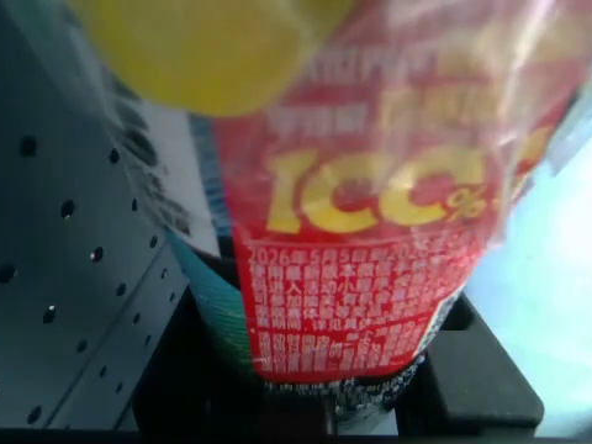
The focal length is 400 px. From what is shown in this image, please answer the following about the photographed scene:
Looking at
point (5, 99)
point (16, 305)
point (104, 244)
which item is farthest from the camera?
point (104, 244)

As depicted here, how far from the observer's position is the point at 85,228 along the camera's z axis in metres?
0.123

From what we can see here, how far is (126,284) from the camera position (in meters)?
0.155

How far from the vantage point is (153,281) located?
0.176m

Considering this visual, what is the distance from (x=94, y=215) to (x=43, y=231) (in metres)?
0.020

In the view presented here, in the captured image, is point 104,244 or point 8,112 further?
point 104,244

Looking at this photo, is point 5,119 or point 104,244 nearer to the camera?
point 5,119

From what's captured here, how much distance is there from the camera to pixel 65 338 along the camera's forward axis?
0.423 feet

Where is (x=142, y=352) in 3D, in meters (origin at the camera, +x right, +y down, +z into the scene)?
(-0.072, 0.061, 0.185)

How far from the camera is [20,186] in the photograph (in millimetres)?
95

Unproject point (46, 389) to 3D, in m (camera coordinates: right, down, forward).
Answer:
(-0.081, 0.055, 0.127)

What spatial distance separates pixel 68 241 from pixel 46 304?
0.064 feet

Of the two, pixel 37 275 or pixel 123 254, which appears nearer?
pixel 37 275

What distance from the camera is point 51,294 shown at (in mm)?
117

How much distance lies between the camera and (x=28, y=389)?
0.119 meters

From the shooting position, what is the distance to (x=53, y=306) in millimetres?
119

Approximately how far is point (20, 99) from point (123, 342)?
0.363 ft

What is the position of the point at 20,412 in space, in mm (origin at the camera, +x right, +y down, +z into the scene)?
(-84, 58, 118)

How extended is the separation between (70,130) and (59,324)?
0.203ft

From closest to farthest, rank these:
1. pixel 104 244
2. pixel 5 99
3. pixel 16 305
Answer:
pixel 5 99 < pixel 16 305 < pixel 104 244

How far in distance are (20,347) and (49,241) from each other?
3.2 centimetres

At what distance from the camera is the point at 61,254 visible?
116 mm
